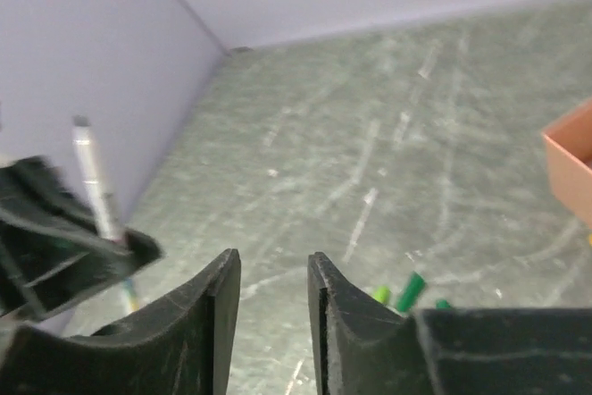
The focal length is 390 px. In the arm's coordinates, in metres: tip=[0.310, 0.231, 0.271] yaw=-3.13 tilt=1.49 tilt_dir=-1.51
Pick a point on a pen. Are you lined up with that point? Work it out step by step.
Pen: pixel (104, 207)
Spot straight below the gripper: (447, 383)
Offset right in the image ≈ -0.103 m
Offset up in the image ≈ 0.055 m
Image right, in the arm's axes = (cos(yaw), sin(yaw)) = (cos(-3.13), sin(-3.13)) = (-1.000, -0.012)
Image up, in the arm's axes = (-sin(yaw), cos(yaw)) = (0.012, -1.000)
Move = offset right * image right + offset up * image up = -0.103 * (-1.000, -0.012) + 0.055 * (0.012, -1.000) = (0.104, -0.054) m
Target = tip + move = (0.310, 0.231) + (0.104, -0.054) = (0.414, 0.177) m
Length of the move = sqrt(0.104^2 + (-0.054)^2) = 0.117 m
Lined up (within 0.02 m)? 0.117 >= 0.02, so no
